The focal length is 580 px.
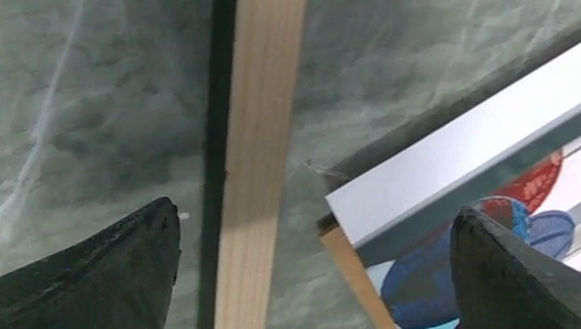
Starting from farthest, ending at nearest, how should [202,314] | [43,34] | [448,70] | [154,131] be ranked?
[202,314]
[448,70]
[154,131]
[43,34]

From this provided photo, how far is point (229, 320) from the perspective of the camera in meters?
0.169

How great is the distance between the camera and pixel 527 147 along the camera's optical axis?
202 millimetres

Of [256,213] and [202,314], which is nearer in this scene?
[256,213]

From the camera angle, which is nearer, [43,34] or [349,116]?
[43,34]

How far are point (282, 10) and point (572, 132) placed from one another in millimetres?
136

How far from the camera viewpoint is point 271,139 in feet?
0.458

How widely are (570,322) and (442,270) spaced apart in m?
0.154

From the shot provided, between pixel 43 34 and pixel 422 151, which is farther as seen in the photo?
pixel 422 151

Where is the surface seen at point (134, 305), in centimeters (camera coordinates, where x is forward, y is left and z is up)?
(11.8, 3.1, -2.8)

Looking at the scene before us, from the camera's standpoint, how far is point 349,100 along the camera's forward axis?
0.561 feet

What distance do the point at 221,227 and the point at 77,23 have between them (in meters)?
0.059

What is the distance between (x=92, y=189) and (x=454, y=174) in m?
0.114

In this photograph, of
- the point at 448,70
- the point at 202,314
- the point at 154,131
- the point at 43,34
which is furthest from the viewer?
the point at 202,314

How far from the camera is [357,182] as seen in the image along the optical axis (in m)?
0.181

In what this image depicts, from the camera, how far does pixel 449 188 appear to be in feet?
0.651

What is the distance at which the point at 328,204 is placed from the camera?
192mm

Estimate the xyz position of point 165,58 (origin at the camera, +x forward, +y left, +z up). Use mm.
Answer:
(145, 30, 26)

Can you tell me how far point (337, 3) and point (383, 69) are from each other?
27 millimetres

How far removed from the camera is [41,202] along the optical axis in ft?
0.511

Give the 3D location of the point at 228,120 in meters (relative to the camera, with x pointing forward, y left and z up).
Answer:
(0.134, 0.014, 0.010)

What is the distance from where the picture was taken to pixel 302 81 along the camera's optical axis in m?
0.162

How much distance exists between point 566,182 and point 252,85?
0.151 meters
